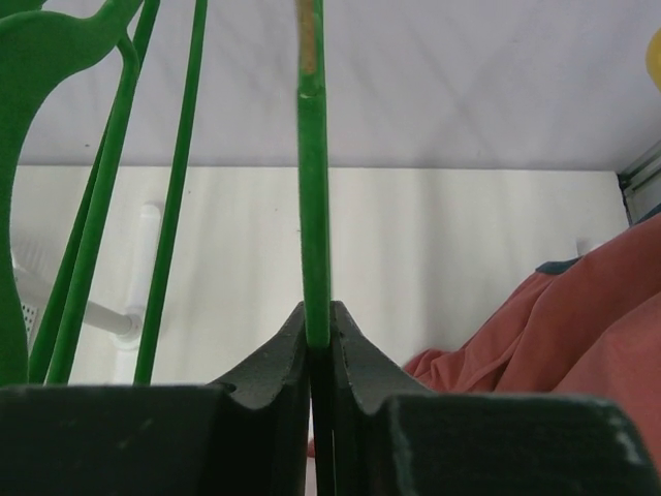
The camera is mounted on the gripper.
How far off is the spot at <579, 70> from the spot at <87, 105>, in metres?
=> Approx. 0.62 metres.
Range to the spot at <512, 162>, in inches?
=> Approx. 25 inches.
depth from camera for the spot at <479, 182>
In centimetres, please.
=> Approx. 63 centimetres.
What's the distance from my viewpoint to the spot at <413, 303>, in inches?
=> Approx. 22 inches.
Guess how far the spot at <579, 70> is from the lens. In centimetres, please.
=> Approx. 46 centimetres.
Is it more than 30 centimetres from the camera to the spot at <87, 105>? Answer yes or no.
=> Yes.
